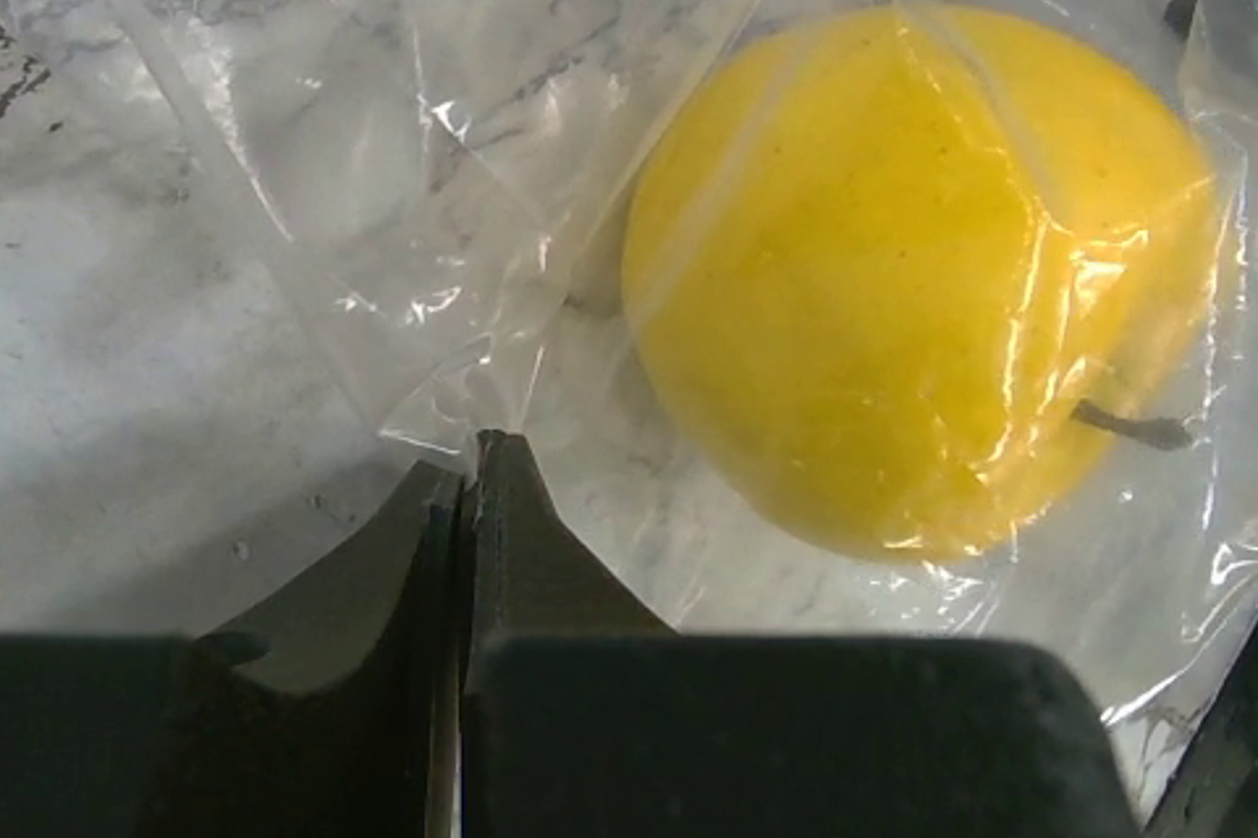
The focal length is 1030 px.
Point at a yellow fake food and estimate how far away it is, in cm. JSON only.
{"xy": [923, 236], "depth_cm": 12.4}
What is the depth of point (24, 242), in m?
0.12
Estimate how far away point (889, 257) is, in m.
0.12
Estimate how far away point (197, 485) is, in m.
0.13
